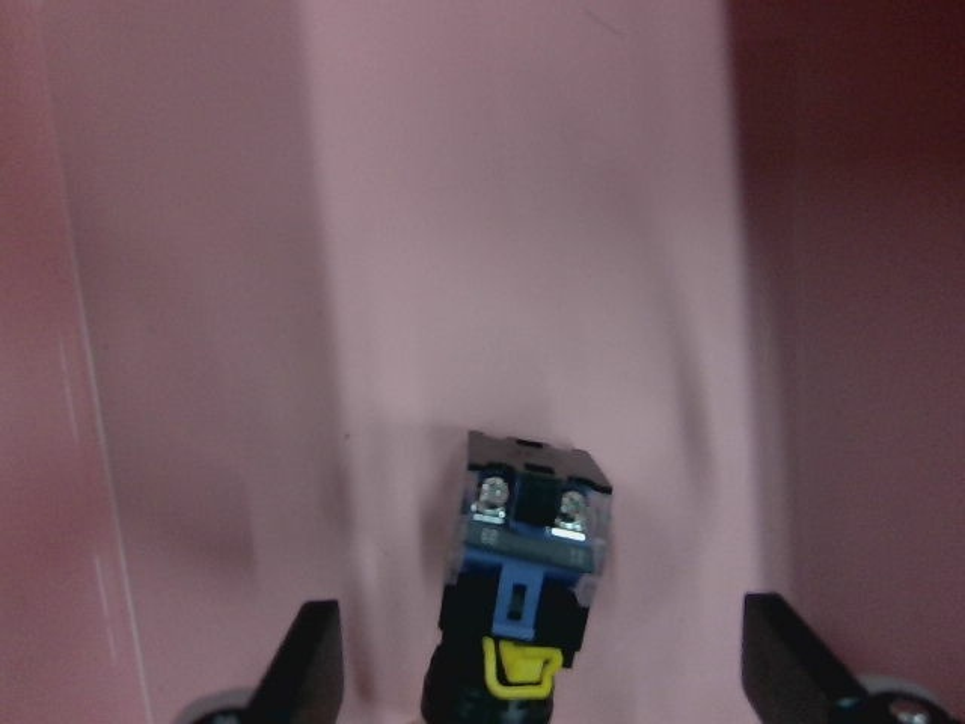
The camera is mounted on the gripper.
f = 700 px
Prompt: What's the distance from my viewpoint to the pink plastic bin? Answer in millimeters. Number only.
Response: 165

